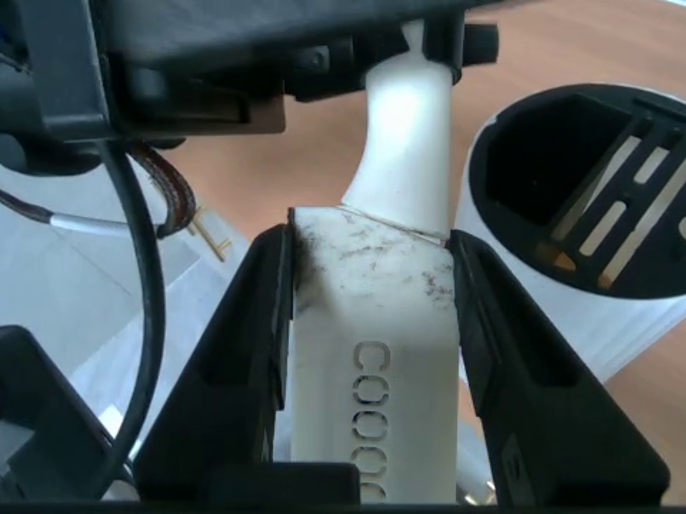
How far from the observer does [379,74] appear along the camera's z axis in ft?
0.433

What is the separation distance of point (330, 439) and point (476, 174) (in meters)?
0.190

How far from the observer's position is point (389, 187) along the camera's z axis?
5.19 inches

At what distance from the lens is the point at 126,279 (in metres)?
1.266

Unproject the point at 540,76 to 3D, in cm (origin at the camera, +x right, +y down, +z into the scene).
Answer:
(25.3, -23.3, 60.2)

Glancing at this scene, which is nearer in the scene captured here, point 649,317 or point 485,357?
point 485,357

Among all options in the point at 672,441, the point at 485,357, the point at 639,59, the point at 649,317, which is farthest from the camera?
the point at 639,59

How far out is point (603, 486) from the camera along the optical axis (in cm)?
6.5

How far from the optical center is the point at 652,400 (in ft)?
1.253

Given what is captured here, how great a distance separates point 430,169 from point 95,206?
3.731 ft

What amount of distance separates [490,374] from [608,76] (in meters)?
0.628

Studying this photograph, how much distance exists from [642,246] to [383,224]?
0.563 ft

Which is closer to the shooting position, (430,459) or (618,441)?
(618,441)

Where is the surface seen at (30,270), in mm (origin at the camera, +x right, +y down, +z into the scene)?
(-724, 31, 1065)

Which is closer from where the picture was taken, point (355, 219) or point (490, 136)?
point (355, 219)

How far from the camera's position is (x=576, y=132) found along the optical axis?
0.928ft

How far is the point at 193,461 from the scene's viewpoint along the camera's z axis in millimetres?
66

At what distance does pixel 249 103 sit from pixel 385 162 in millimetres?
49

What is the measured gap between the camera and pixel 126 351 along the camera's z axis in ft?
4.519

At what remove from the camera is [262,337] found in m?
0.093

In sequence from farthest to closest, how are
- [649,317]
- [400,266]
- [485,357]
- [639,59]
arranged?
[639,59]
[649,317]
[400,266]
[485,357]

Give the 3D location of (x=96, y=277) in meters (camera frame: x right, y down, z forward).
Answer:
(-0.638, 0.053, 1.194)

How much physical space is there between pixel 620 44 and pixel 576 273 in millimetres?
542
